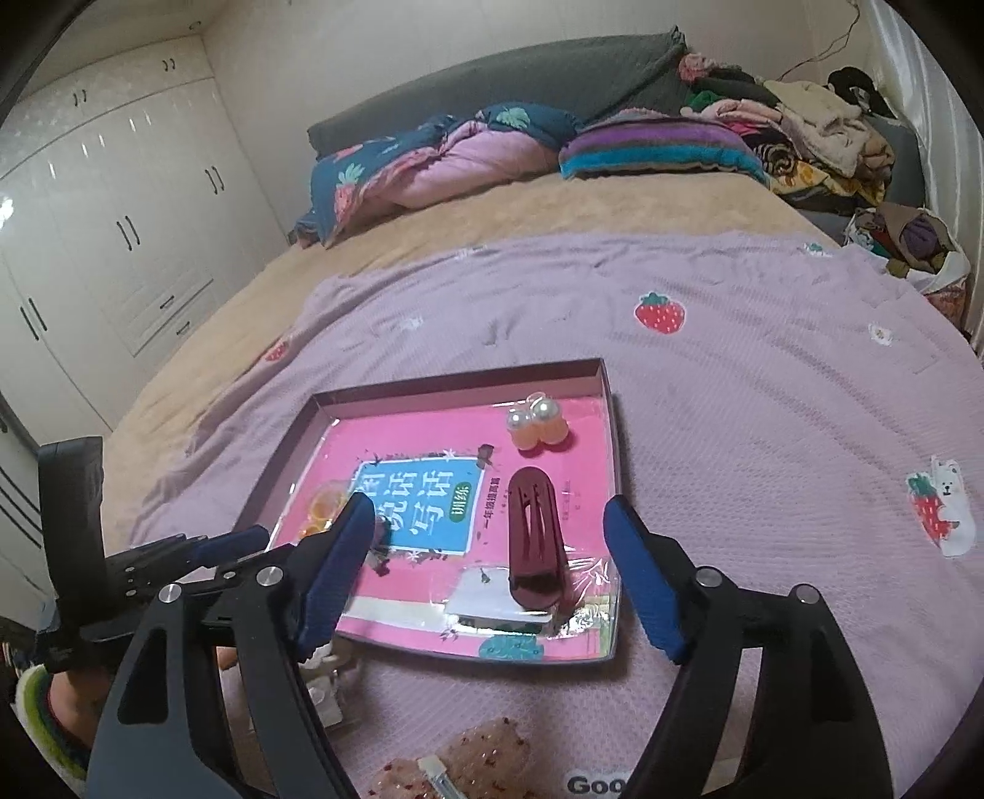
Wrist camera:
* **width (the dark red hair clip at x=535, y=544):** 3 centimeters
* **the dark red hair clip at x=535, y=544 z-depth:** 21 centimeters
